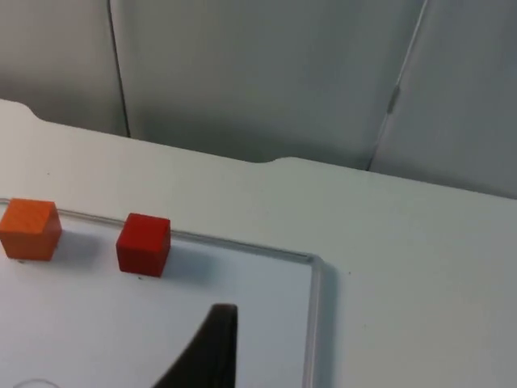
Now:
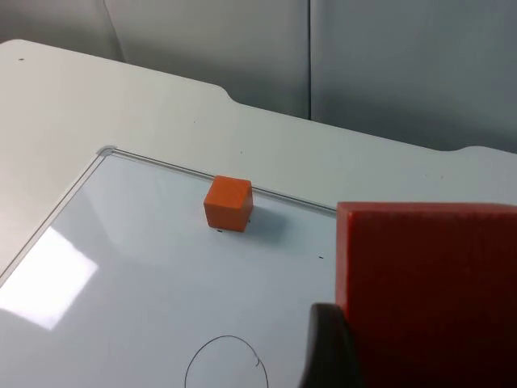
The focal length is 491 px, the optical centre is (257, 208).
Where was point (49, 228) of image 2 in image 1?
out of view
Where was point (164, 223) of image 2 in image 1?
out of view
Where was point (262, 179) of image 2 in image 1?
[73, 201]
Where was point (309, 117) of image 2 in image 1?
[128, 135]
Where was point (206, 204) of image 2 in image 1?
[1, 232]
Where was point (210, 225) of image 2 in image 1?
[9, 257]
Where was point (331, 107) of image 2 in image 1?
[149, 124]
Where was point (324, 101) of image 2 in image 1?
[141, 118]
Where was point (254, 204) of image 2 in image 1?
[63, 228]
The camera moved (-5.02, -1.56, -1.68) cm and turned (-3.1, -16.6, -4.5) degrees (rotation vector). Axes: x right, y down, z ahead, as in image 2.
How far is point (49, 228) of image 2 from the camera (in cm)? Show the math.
Same point in image 1: out of view, so can't triangulate
Estimated depth: about 67.9 cm
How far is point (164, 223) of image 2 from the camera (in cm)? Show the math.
Same point in image 1: out of view, so can't triangulate
Estimated depth: about 66.6 cm
